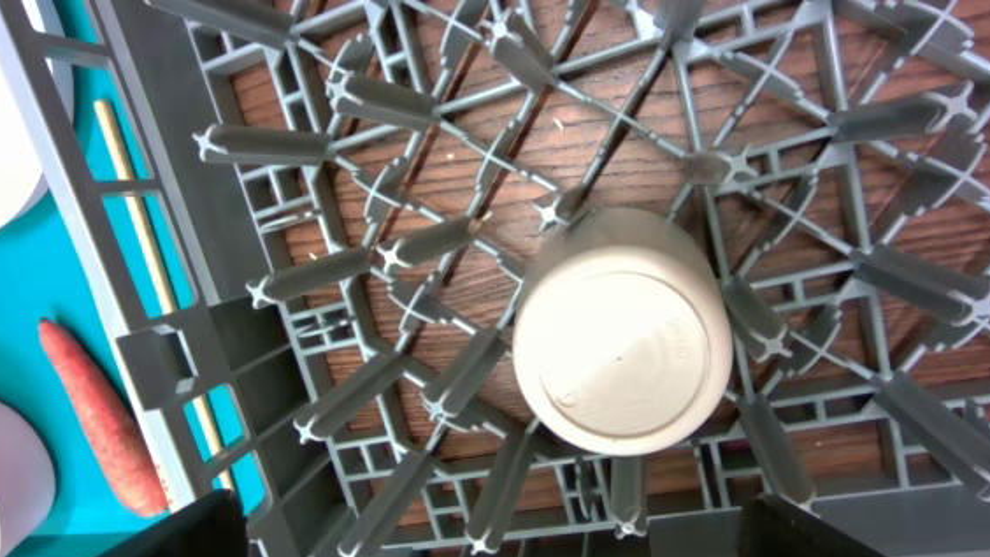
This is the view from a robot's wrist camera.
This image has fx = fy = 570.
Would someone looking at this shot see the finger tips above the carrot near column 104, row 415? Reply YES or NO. NO
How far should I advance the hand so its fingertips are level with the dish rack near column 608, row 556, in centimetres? 11.6 centimetres
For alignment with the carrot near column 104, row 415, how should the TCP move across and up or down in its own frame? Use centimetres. left by 22.3 centimetres / down by 11.6 centimetres
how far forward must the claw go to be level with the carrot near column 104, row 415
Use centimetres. 19.7 centimetres
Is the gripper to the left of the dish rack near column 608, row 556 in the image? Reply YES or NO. YES
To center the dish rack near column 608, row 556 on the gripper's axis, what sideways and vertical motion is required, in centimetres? right by 5.2 centimetres / down by 13.5 centimetres
